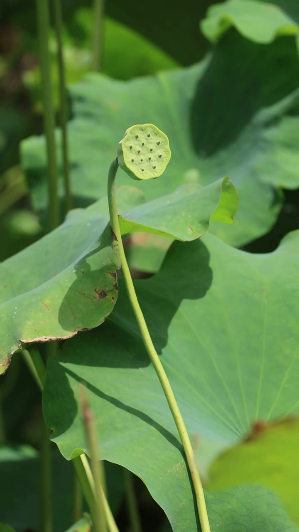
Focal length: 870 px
Ignore everything else; how wide is the lotus seed pod seen at 143,151? Answer in inches. Just the number. 3.0
